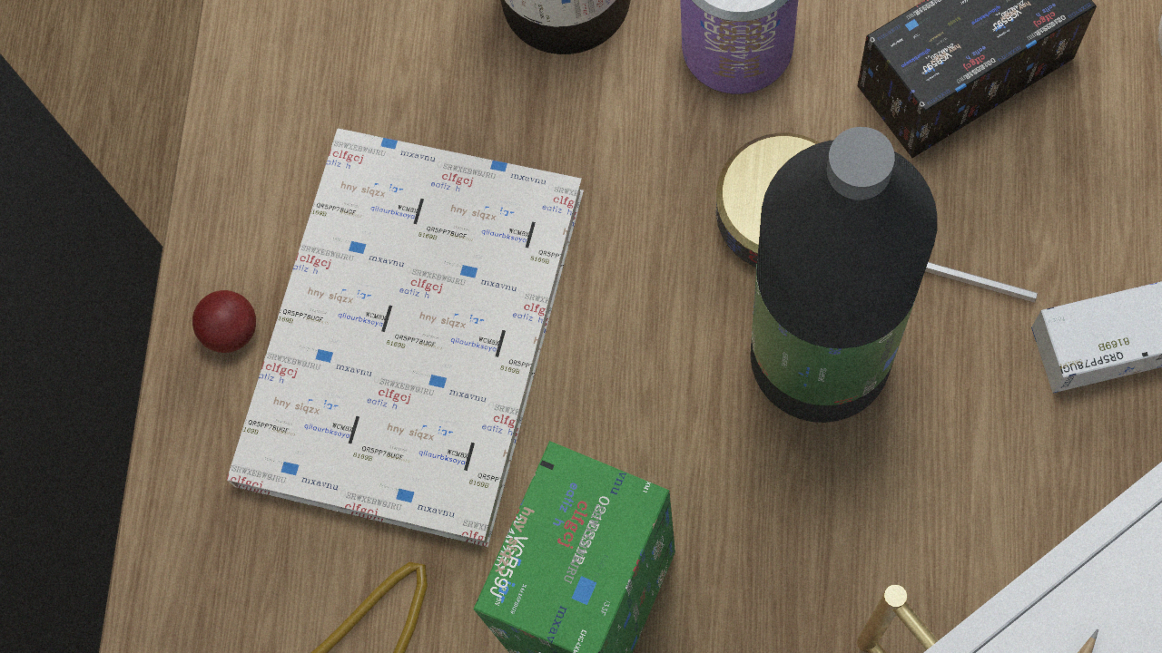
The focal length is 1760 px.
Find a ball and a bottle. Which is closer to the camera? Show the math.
Ball: at (224, 321), depth ≈ 109.4 cm
Bottle: at (838, 273), depth ≈ 85.5 cm
Comparison: 85.5 < 109.4
Closer to the camera: bottle
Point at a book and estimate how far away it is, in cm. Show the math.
Pixel: (408, 336)
Edge pixels: (356, 515), (454, 153)
Size in pixels = √((454 - 356)² + (515 - 153)²) = 375 px
True size ≈ 24.4 cm
Distance = focal length · true size / size in pixels = 1760 · 24.4 / 375 = 114.5 cm
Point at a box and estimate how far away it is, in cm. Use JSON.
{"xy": [964, 61], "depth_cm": 107.6}
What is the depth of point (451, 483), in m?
1.070
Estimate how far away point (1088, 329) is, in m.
1.057
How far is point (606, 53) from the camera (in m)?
1.175
